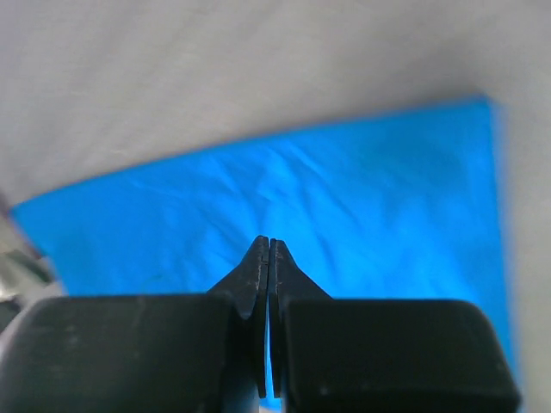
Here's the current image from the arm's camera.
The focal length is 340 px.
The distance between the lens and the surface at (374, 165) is 0.195 meters.
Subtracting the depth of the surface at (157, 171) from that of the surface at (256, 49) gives -0.083 meters.
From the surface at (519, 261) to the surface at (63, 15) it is 0.399 meters.
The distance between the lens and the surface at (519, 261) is 0.171 meters.
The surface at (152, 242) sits 0.331 meters from the camera.
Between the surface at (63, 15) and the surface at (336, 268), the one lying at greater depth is the surface at (63, 15).
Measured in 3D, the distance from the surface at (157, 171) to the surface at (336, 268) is 0.176 meters.
